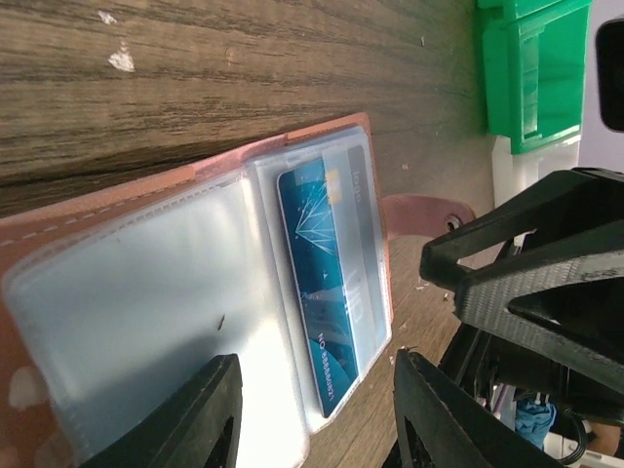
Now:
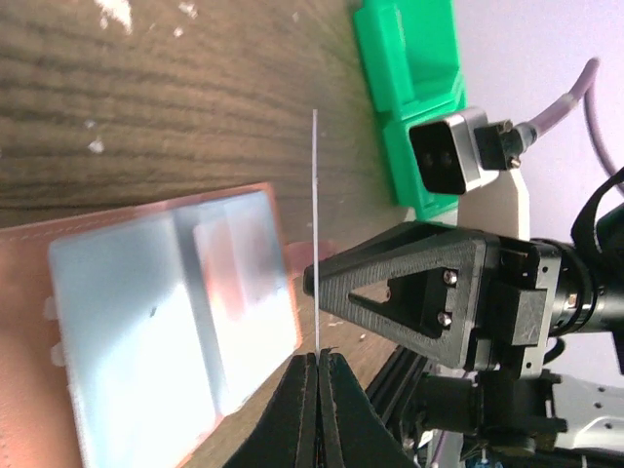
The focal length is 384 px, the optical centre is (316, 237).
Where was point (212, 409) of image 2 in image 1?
[300, 432]
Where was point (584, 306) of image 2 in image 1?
out of view
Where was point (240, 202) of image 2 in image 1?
[335, 145]
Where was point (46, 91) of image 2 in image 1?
out of view
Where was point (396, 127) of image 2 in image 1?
[504, 29]
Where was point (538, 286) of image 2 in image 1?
out of view
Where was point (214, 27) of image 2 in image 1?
out of view
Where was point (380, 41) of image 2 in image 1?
out of view
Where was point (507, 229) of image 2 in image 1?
out of view
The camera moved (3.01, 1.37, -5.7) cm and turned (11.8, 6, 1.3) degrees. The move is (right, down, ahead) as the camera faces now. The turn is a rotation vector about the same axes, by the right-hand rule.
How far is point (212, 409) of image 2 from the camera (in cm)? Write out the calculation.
In image 1: (300, 432)
Lens distortion: small
With the camera's turn undone = (300, 432) rotated by (-11.8, -6, -1.3) degrees = (260, 549)
Shift in y = 549 - 409 = 140 px
Pixels from centre = 549 - 237 = 312 px
Depth = (focal length · move down - pixels from centre · move ahead) / shift = (384 · 1.37 - 312 · (-5.7)) / 140 = (526.08 - (-1778.4)) / 140 = 2304.48 / 140 = 16.5 cm
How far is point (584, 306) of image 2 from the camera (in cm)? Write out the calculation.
In image 1: out of view, so can't triangulate
Depth by eye ≈ 20.5 cm
